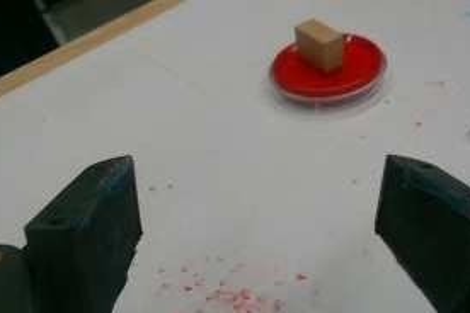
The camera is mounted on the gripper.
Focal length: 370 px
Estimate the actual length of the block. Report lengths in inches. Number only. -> 1.5
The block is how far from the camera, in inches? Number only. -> 9.2
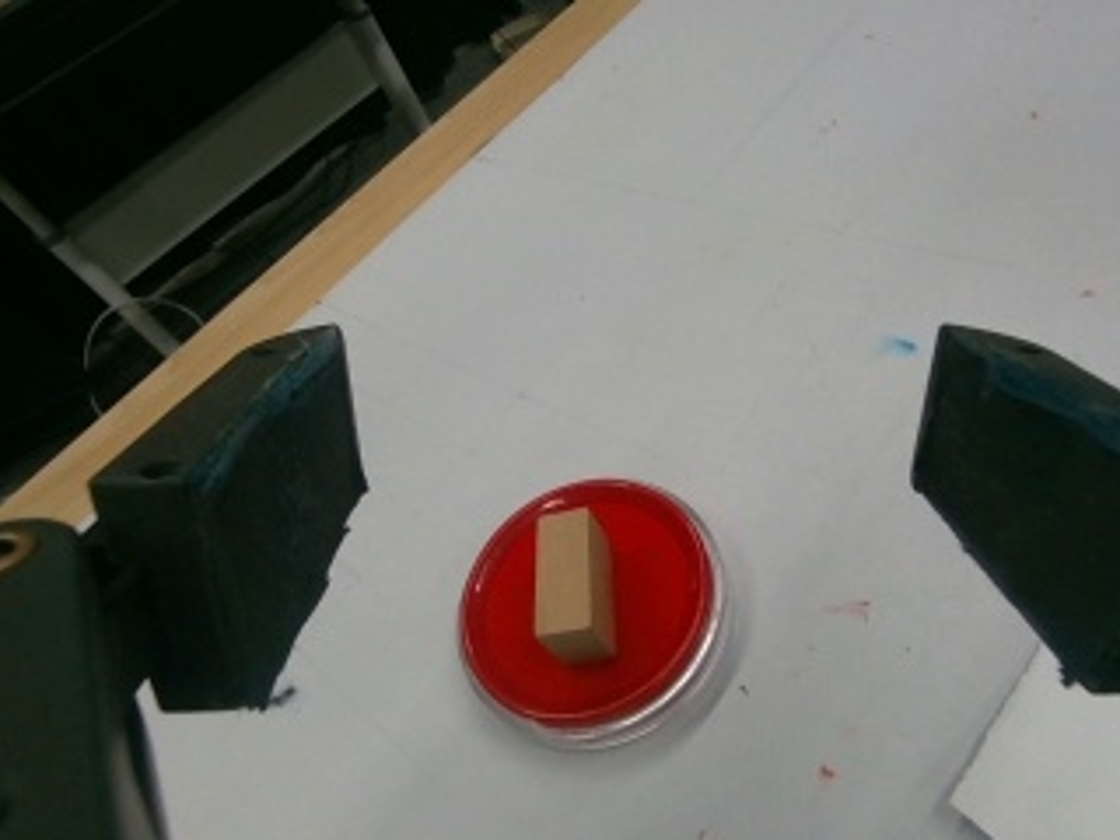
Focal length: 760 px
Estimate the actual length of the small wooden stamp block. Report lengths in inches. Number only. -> 1.6
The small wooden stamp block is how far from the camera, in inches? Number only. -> 7.6
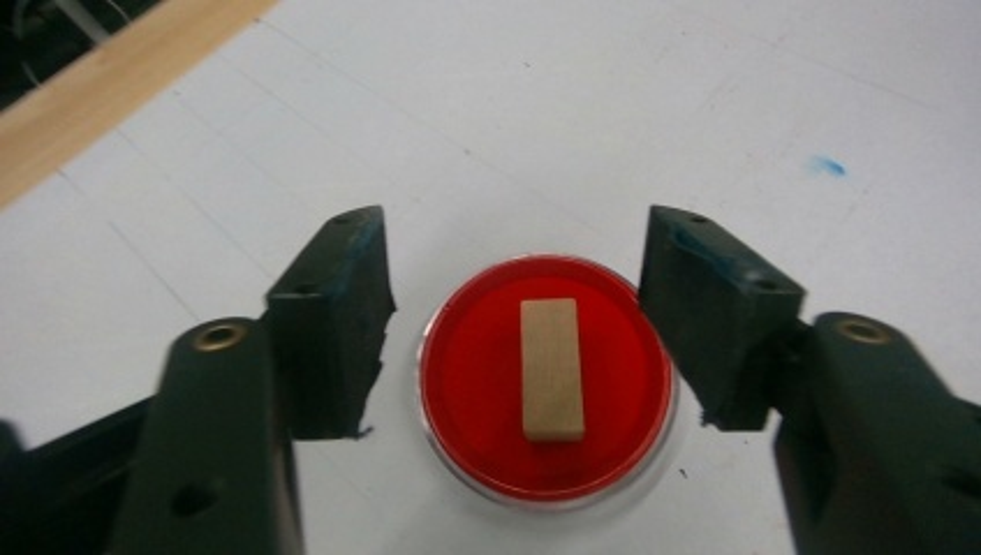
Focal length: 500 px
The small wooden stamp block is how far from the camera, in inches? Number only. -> 5.0
